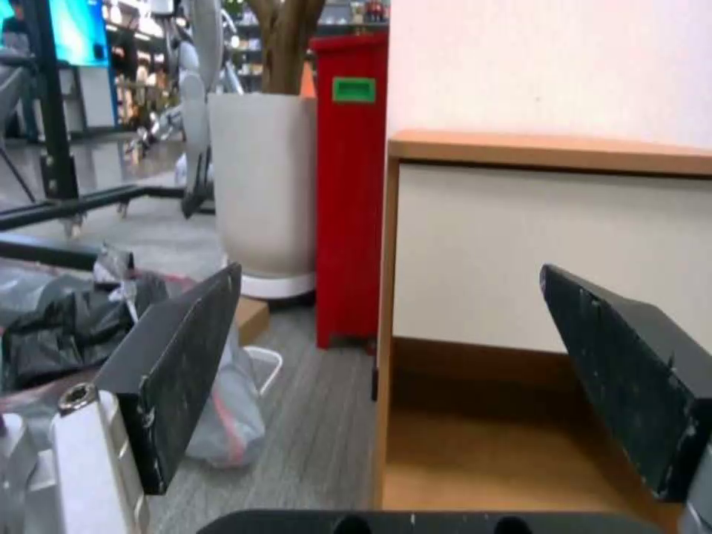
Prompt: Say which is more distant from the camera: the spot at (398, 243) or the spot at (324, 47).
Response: The spot at (324, 47).

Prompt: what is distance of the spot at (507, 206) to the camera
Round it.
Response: Roughly 37 cm.

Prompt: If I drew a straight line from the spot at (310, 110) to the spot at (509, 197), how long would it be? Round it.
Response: Roughly 75 cm.

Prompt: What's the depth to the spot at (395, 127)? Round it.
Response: Roughly 70 cm.

